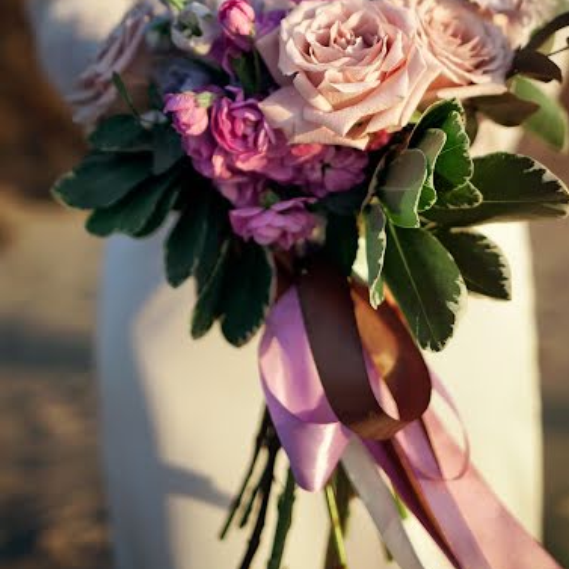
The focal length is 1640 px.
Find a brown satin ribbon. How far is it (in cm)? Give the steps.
Pixel: (347, 346)
Opposite edges: (310, 260), (402, 427)
Size in pixels = √((402 − 310)² + (427 − 260)²) = 191 px
True size ≈ 10.0 cm
Distance from the camera = focal length × true size / size in pixels = 1640 × 10.0 / 191 = 85.9 cm
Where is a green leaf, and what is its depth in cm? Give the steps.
Pixel: (509, 192)
Opposite edges: (426, 212), (563, 184)
Size in pixels = √((563 − 426)² + (212 − 184)²) = 140 px
True size ≈ 7.0 cm
Distance from the camera = focal length × true size / size in pixels = 1640 × 7.0 / 140 = 82.0 cm
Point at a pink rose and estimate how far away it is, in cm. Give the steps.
Pixel: (347, 70)
Opposite edges: (261, 107), (423, 36)
Size in pixels = √((423 − 261)² + (107 − 36)²) = 177 px
True size ≈ 8.5 cm
Distance from the camera = focal length × true size / size in pixels = 1640 × 8.5 / 177 = 78.8 cm
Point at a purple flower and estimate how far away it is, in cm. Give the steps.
Pixel: (275, 224)
Opposite edges: (231, 225), (317, 222)
Size in pixels = √((317 − 231)² + (225 − 222)²) = 86 px
True size ≈ 4.3 cm
Distance from the camera = focal length × true size / size in pixels = 1640 × 4.3 / 86 = 82.0 cm
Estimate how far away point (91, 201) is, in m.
0.87
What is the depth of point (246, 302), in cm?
87.0
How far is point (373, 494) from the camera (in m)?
0.89
